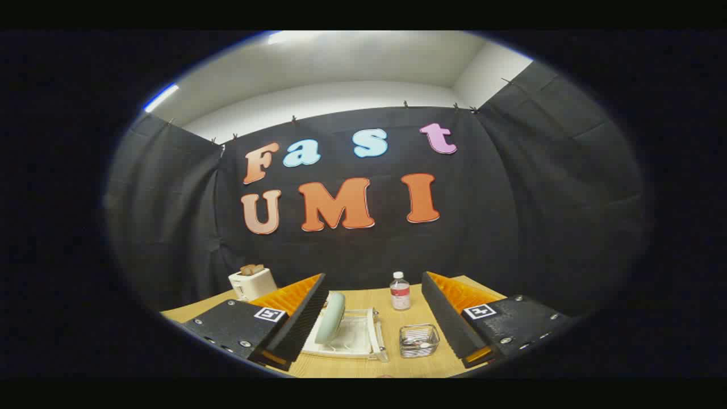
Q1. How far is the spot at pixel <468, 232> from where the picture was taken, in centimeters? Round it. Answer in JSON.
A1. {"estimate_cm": 80}

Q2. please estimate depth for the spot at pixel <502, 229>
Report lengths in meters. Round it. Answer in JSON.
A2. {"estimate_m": 0.76}

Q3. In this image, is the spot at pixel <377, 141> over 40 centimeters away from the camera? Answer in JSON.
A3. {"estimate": true}

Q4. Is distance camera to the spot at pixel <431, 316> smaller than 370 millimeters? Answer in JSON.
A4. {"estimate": false}

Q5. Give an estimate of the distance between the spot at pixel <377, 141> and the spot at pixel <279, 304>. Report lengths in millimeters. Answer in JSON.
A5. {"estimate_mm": 922}

